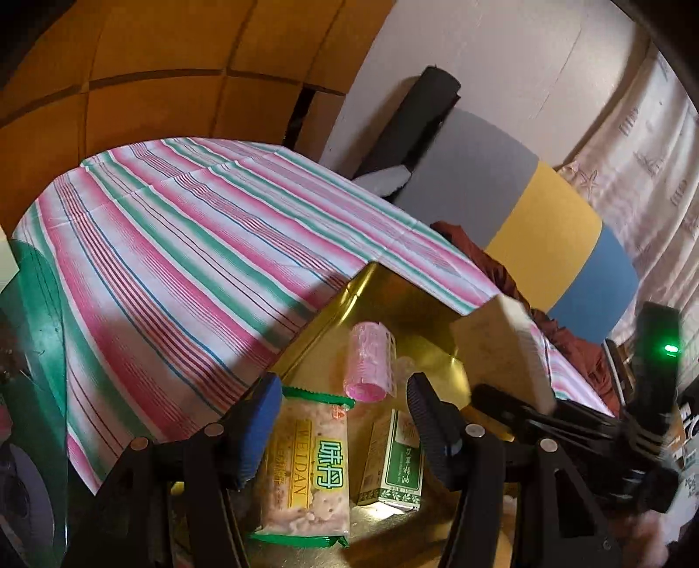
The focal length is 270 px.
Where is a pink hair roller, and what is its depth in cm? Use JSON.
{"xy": [371, 363], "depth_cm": 19.6}
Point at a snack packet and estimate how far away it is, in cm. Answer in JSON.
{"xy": [310, 459], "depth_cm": 13.8}
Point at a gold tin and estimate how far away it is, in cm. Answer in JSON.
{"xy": [396, 292], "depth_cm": 26.7}
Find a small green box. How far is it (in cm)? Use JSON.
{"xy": [398, 455], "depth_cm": 14.9}
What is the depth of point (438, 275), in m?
0.383
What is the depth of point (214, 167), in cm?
37.2
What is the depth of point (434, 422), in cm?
7.8
